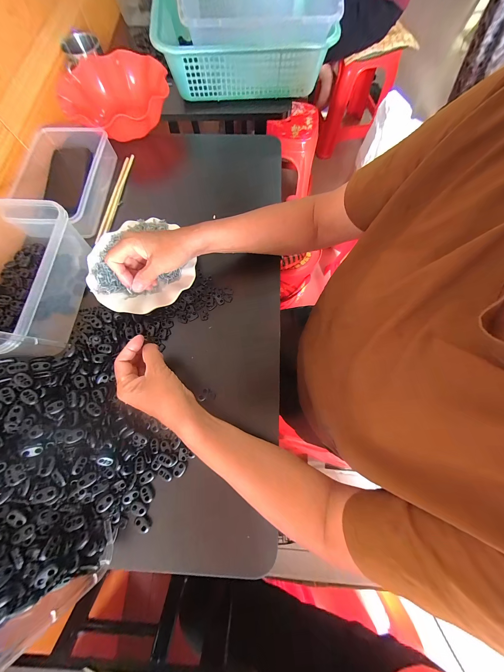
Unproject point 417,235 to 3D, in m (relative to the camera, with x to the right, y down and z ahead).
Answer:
(0.159, -0.097, 0.214)

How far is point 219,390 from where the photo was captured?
15.35 inches

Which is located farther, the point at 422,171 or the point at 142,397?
the point at 142,397

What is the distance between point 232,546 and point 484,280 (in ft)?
1.420

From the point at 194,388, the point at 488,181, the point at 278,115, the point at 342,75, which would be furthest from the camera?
the point at 342,75

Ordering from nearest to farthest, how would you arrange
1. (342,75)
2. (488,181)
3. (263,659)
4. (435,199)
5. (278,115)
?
1. (488,181)
2. (435,199)
3. (263,659)
4. (278,115)
5. (342,75)

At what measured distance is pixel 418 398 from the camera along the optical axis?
0.605 ft

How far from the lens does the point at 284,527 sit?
0.778 feet

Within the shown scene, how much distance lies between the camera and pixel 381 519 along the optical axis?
7.45 inches

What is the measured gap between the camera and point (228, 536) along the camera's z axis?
0.334 m

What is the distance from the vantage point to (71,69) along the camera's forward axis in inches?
19.83

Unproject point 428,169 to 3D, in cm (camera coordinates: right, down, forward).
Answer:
(15.9, -15.1, 20.0)

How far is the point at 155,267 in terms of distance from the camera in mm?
308

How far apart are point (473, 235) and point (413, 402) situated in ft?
0.461

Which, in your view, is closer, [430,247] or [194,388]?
[430,247]

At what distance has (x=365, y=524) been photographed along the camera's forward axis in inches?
7.90

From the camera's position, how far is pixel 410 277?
0.686 ft

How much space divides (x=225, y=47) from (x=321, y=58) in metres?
0.201

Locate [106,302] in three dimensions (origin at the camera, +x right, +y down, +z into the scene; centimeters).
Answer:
(-24.4, -5.7, 37.3)

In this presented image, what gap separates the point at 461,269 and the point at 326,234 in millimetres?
227

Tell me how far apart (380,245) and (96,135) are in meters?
0.627

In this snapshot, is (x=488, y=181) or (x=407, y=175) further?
(x=407, y=175)

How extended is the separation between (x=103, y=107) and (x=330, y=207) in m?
0.613
